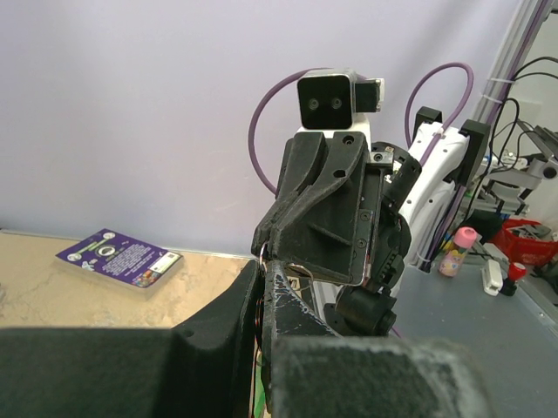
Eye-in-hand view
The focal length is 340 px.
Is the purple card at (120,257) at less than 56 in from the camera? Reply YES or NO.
YES
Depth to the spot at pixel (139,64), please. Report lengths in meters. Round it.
Close to 0.62 m.
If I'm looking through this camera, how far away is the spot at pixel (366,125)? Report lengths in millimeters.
Depth: 259 mm.
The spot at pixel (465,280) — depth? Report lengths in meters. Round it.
Its depth is about 0.83 m.
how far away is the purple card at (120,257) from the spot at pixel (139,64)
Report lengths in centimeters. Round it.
The distance is about 37 cm.
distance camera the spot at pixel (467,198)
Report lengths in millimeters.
The depth is 886 mm.
